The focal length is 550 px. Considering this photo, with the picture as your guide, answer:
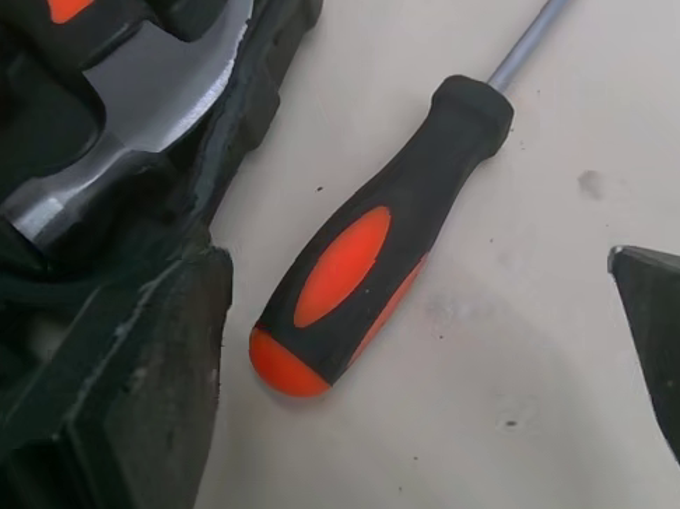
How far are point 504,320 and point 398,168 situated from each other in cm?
4.4

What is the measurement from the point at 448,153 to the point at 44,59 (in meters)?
0.095

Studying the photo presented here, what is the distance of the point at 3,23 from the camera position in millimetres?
129

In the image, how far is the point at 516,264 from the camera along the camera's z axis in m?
0.134

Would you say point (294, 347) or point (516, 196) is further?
point (516, 196)

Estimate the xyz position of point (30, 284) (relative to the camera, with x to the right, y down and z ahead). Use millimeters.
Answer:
(-64, 6, 116)

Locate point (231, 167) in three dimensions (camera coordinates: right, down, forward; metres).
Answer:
(-0.023, -0.019, 0.116)

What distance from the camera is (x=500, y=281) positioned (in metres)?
0.133

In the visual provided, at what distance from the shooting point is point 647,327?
0.285ft

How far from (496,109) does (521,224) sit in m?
0.031

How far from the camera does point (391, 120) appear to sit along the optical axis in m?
0.139

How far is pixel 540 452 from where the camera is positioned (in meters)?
0.118

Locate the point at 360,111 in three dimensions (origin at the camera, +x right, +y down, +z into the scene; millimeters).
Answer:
(5, -37, 140)

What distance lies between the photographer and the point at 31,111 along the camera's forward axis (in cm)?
13.3

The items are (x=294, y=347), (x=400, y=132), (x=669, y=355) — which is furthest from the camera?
(x=400, y=132)

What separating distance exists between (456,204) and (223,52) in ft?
0.219

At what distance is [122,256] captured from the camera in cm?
12.0

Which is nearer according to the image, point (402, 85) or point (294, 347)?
point (294, 347)

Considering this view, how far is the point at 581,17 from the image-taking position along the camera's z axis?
5.65 inches

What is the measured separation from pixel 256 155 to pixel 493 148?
5.8 cm

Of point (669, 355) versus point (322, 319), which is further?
point (322, 319)

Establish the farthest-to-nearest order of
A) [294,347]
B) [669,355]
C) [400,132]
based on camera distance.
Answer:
[400,132]
[294,347]
[669,355]
